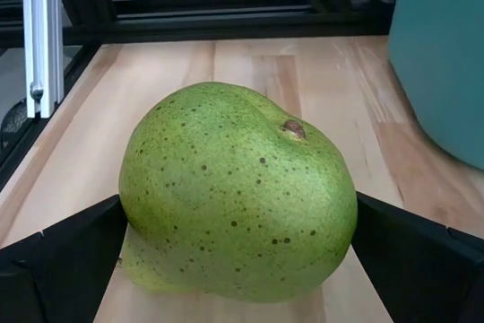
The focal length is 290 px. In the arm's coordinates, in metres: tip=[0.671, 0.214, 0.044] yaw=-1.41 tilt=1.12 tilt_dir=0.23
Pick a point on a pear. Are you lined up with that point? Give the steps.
Pear: at (238, 192)
Spot straight below the gripper: (242, 208)
Offset right in the picture ≈ 0.001 m
Offset up in the picture ≈ -0.014 m (measured in the arm's xy plane; from this camera angle, the point appears above the landing spot)
Picture right, in the arm's axes = (cos(yaw), sin(yaw)) = (cos(-1.41), sin(-1.41)) = (0.160, -0.987)
Picture up, in the arm's axes = (-sin(yaw), cos(yaw)) = (0.987, 0.160)
Move = offset right * picture right + offset up * picture up = 0.001 * (0.160, -0.987) + (-0.014) * (0.987, 0.160) = (-0.014, -0.003) m
New position = tip + move = (0.671, 0.214) + (-0.014, -0.003) = (0.657, 0.211) m
Distance to move = sqrt((-0.014)^2 + (-0.003)^2) = 0.014 m
Lined up (within 0.02 m)? 0.014 < 0.02, so yes
